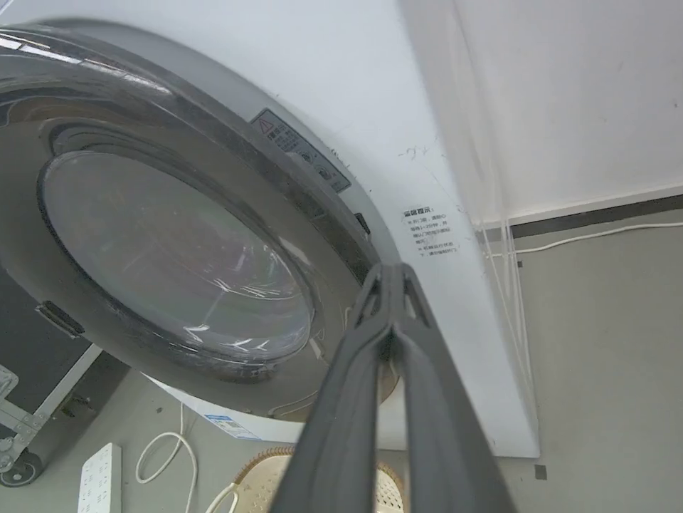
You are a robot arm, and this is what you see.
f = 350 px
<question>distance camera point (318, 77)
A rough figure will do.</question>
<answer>About 21 centimetres.</answer>
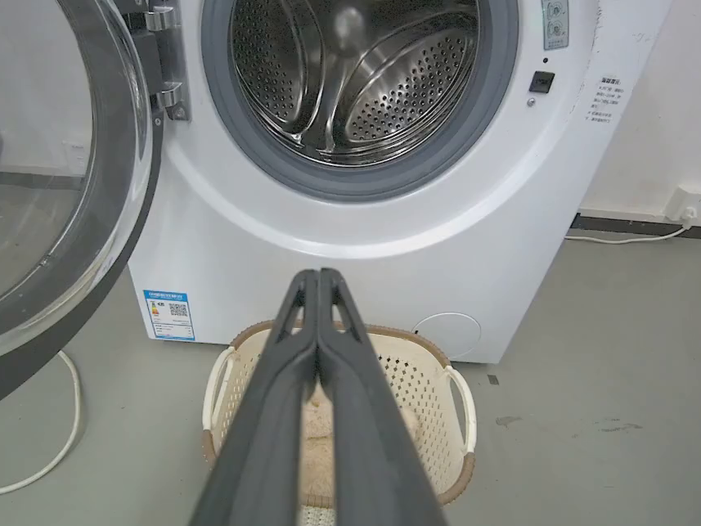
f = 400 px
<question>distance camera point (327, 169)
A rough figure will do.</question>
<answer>About 53 centimetres.</answer>
